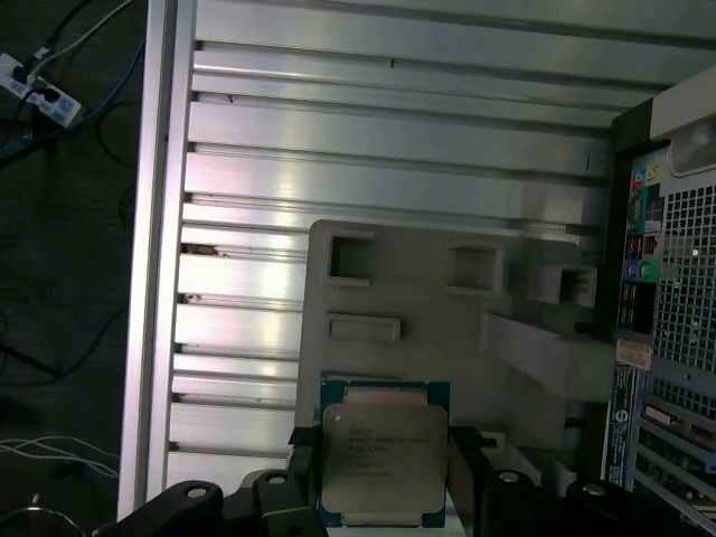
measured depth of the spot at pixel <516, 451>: 0.345 meters
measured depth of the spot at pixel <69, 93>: 1.137 meters
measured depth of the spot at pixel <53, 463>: 1.173 meters
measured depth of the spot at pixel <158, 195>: 0.346 meters
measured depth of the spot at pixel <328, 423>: 0.143 meters
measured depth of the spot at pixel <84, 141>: 1.137 meters
